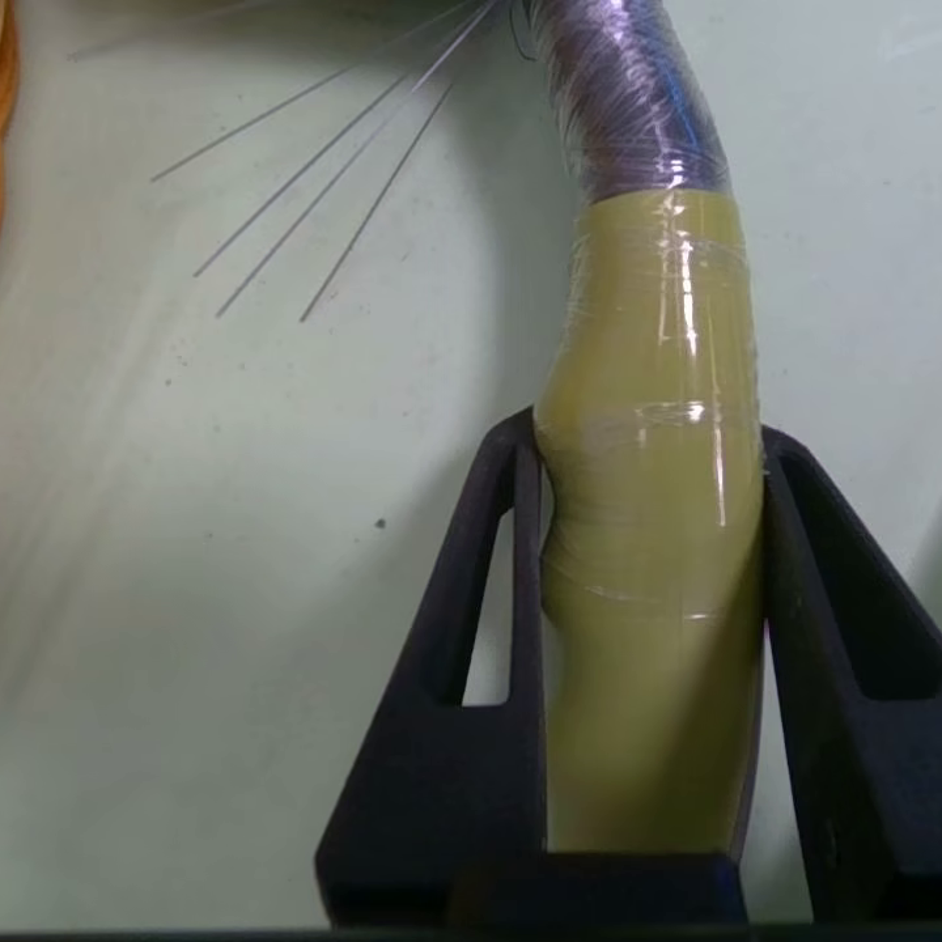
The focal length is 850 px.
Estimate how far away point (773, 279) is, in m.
0.132
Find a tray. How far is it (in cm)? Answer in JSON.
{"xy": [64, 675], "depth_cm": 12.8}
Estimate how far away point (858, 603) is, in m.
0.090
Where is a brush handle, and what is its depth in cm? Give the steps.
Pixel: (646, 416)
Edge pixels: (552, 524), (759, 517)
Size in pixels = sqrt((759 - 552)**2 + (524 - 517)**2) = 207 px
Actual size ~ 2.5 cm
Depth = focal length * actual size / size in pixels = 850 * 2.5 / 207 = 10.3 cm
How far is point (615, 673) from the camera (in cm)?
10.1
